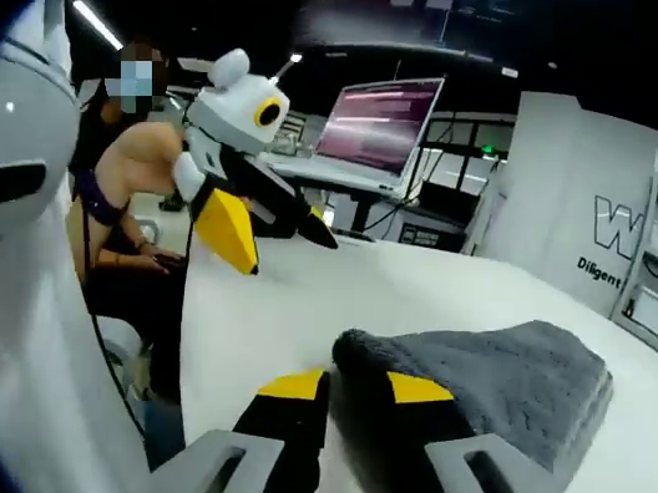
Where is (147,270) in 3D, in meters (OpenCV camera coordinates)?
(-0.519, 0.065, 0.621)

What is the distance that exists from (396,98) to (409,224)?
1883 millimetres

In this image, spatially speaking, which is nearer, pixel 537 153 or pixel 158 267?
pixel 158 267

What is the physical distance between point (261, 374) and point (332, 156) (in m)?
0.59

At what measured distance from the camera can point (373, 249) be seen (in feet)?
1.80

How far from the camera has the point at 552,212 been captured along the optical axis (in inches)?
74.52

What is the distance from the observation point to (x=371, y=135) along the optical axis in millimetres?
546

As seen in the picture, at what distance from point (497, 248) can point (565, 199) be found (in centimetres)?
92.8

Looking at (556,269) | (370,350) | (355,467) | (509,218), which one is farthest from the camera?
(509,218)

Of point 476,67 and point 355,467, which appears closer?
point 355,467

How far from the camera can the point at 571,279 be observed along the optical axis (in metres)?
1.71

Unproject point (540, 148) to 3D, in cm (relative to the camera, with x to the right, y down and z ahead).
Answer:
(217.8, -105.3, 195.8)

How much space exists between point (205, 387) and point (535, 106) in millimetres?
3384

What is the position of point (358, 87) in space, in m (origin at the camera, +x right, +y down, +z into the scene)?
(0.073, -0.435, 0.624)

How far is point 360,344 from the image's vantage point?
14.9 centimetres

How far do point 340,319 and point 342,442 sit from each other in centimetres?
14.0

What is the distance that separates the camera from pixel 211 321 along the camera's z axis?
7.47 inches

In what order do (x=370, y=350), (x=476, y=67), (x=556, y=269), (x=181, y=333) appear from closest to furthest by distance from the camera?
1. (x=370, y=350)
2. (x=181, y=333)
3. (x=476, y=67)
4. (x=556, y=269)

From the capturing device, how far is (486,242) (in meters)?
2.44

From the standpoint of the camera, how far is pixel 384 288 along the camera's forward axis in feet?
1.18

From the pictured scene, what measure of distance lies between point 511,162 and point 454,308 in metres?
2.75

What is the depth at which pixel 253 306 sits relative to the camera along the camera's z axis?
0.23 meters
